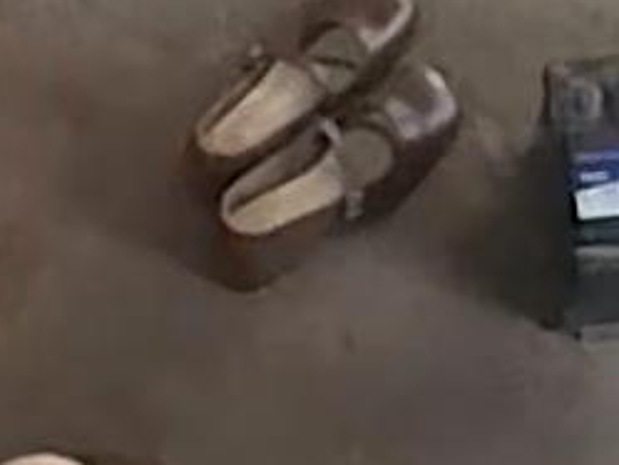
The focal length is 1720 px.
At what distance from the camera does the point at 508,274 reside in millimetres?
1351

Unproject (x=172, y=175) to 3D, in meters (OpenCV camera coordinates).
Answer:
(-0.109, -0.046, 1.379)

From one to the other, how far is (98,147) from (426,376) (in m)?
0.332

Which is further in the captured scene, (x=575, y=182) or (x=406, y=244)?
(x=406, y=244)

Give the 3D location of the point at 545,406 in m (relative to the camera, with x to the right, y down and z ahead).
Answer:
(0.182, 0.134, 1.324)

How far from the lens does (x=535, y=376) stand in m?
1.330

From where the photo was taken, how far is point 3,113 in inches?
57.25

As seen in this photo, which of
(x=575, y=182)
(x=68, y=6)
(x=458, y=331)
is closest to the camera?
(x=575, y=182)

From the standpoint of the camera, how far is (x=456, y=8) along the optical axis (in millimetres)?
1459

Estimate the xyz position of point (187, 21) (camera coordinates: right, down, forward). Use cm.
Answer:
(-10.4, -18.1, 146.8)

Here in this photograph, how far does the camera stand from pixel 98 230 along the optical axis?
137.4 cm

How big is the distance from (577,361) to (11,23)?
56.7cm

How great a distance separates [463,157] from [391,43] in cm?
11.1

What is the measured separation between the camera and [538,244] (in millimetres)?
1356

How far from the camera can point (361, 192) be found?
1351mm

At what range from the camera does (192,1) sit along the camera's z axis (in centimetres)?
147.7

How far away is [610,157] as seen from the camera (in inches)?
47.18

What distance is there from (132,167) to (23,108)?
0.403 feet

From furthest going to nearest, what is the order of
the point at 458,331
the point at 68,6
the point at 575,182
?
the point at 68,6 > the point at 458,331 > the point at 575,182

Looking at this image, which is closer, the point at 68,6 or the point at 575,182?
the point at 575,182

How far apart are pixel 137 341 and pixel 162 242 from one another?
0.265 ft

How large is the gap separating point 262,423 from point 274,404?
0.71 inches
